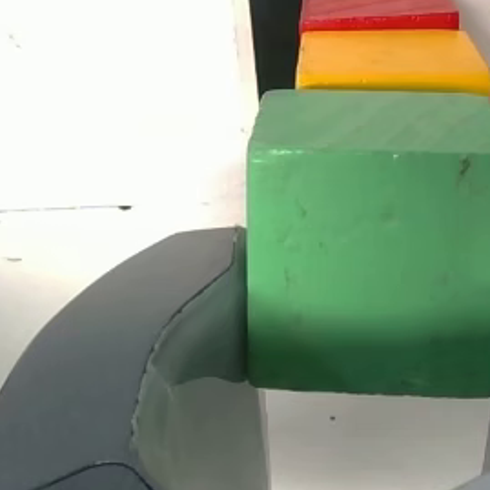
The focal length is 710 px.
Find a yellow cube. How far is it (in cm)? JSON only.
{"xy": [392, 61], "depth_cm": 14.8}
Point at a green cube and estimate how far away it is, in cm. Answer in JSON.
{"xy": [388, 237], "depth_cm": 9.8}
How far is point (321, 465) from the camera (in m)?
0.322
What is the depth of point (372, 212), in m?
0.097
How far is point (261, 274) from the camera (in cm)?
10.3
